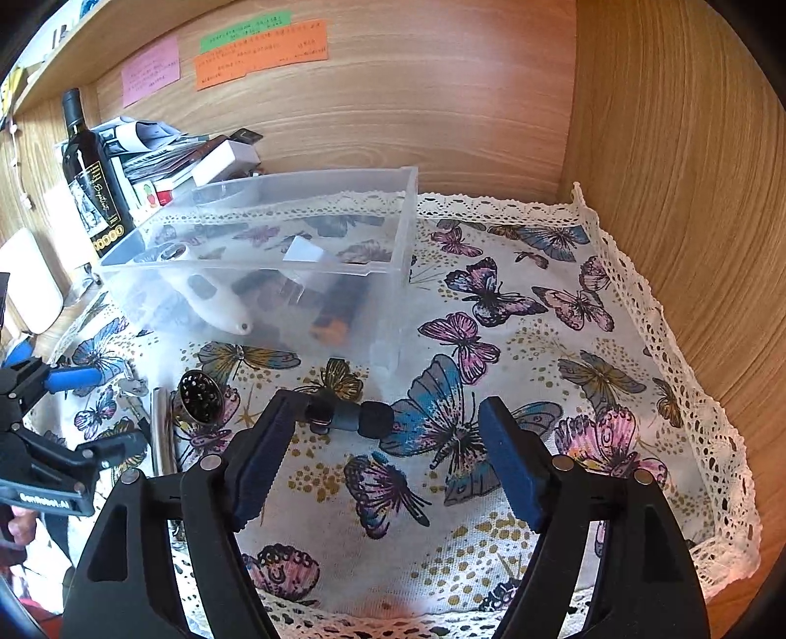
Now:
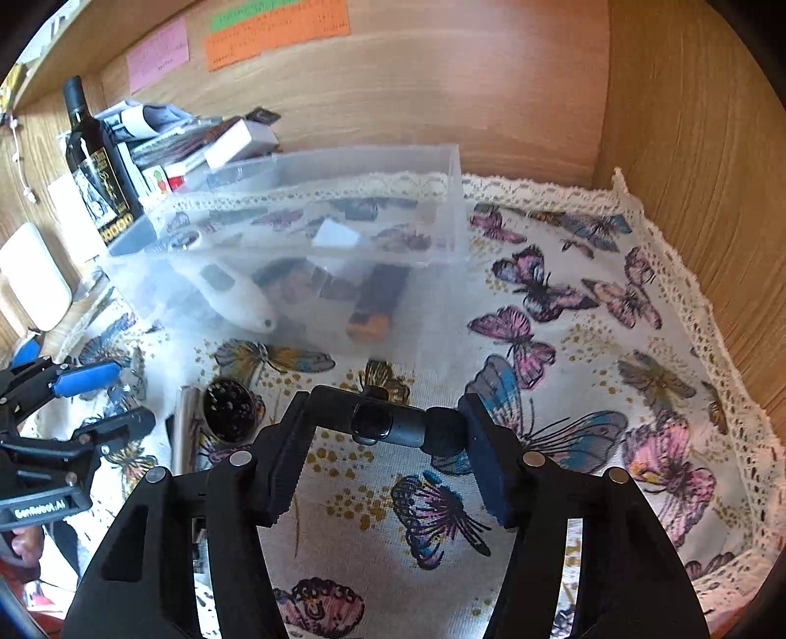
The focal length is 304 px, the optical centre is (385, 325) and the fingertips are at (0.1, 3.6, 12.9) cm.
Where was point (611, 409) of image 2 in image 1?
[546, 400]
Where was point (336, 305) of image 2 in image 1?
[303, 312]
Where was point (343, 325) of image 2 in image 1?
[309, 329]
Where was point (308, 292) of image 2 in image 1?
[280, 300]
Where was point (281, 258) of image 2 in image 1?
[257, 270]
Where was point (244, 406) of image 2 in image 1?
[212, 395]
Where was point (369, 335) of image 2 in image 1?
[330, 337]
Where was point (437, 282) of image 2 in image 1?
[391, 292]
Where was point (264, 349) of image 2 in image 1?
[241, 349]
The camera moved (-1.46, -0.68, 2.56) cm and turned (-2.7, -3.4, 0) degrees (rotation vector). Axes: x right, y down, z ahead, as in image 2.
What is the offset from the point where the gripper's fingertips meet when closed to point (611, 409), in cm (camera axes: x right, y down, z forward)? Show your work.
In image 1: (546, 400)
Lens distortion: too large to triangulate
Depth ≈ 11.2 cm
Right of the camera ≈ 10.8 cm
Down from the camera ≈ 4.0 cm
Offset = (right, down, depth) − fingertips = (10.8, 4.0, 11.2) − (0.1, 3.6, 12.9) = (10.7, 0.4, -1.7) cm
If I closed now, would that point be between the fingertips? no
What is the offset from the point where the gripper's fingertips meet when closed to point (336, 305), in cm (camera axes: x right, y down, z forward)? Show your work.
In image 1: (303, 312)
Lens distortion: too large to triangulate
Depth ≈ 13.6 cm
Right of the camera = (x − centre x) × depth / focal length = (336 − 385) × 13.6 / 304 = -2.2 cm
Down from the camera = (y − centre y) × depth / focal length = (305 − 325) × 13.6 / 304 = -0.9 cm
Offset = (right, down, depth) − fingertips = (-2.2, -0.9, 13.6) − (0.1, 3.6, 12.9) = (-2.3, -4.5, 0.7) cm
If I closed now, would that point be between the fingertips? no
